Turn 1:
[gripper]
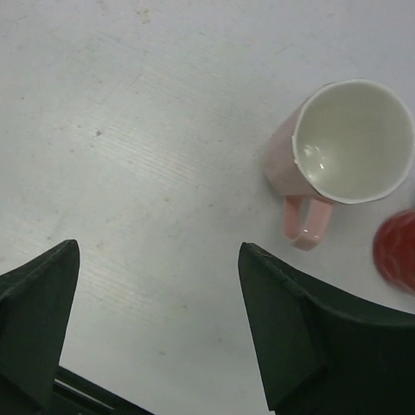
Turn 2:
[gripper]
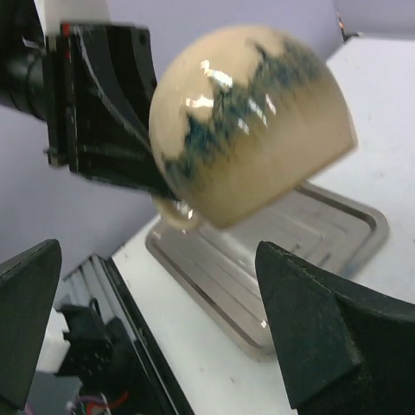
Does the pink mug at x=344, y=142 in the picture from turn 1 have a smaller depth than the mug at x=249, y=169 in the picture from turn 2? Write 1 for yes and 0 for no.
0
